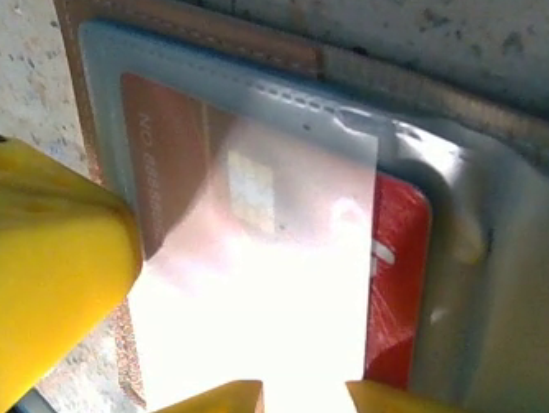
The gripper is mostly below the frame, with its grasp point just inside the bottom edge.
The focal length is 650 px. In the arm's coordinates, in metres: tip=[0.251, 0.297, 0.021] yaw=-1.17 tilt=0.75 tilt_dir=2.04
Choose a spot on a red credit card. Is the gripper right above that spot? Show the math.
Red credit card: pixel (403, 280)
Spot straight below the gripper: (331, 390)
Offset right in the picture ≈ 0.011 m
Offset up in the picture ≈ 0.027 m
Picture right, in the arm's axes = (cos(yaw), sin(yaw)) = (cos(-1.17), sin(-1.17)) = (0.390, -0.921)
Picture up, in the arm's axes = (-sin(yaw), cos(yaw)) = (0.921, 0.390)
Move = offset right * picture right + offset up * picture up = 0.011 * (0.390, -0.921) + 0.027 * (0.921, 0.390) = (0.029, 0.000) m
Target = tip + move = (0.251, 0.297) + (0.029, 0.000) = (0.280, 0.297) m
Length of the move = sqrt(0.029^2 + 0.000^2) = 0.029 m
Lined up (within 0.02 m)? 0.029 >= 0.02, so no
